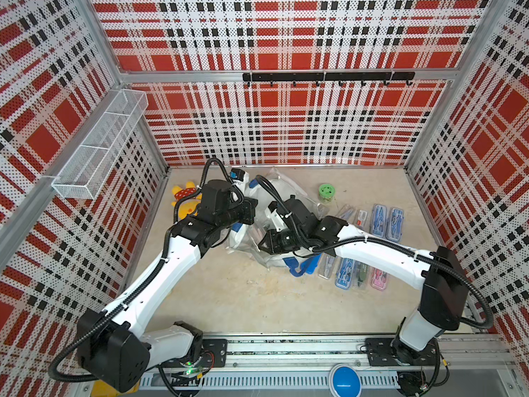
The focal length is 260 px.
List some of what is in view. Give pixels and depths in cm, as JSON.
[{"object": "white wire mesh basket", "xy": [83, 175], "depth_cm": 69.5}]
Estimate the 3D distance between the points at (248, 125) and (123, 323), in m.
0.87
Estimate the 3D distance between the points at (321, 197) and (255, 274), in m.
0.41
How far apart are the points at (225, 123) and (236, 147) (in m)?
0.14
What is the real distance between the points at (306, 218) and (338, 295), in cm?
39.4
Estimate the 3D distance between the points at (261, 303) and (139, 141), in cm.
80.6
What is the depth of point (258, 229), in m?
0.80
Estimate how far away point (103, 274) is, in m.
0.85
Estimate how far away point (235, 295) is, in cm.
86.4
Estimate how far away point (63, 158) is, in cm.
66.9
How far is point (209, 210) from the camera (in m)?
0.58
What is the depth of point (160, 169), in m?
1.24
